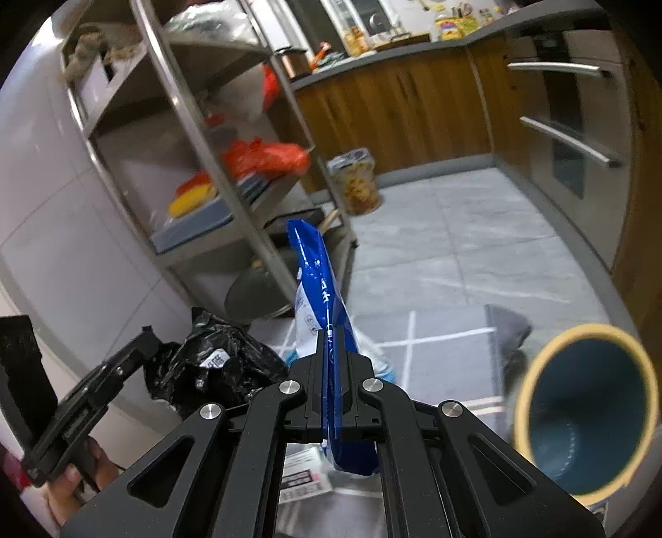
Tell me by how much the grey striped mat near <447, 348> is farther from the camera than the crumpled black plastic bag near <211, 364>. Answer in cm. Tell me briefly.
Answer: 19.3 cm more distance.
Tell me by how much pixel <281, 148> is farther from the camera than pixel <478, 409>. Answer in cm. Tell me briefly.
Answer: 36.8 cm more distance.
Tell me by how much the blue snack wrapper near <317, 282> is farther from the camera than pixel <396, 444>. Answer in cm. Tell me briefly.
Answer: 9.2 cm more distance.
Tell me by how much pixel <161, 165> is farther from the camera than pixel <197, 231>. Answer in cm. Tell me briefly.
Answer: 16.7 cm more distance.
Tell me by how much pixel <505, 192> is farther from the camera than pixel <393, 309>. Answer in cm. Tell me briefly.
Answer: 22.7 cm more distance.
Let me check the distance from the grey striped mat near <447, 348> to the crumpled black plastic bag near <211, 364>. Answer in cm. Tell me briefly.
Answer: approx 33.0 cm
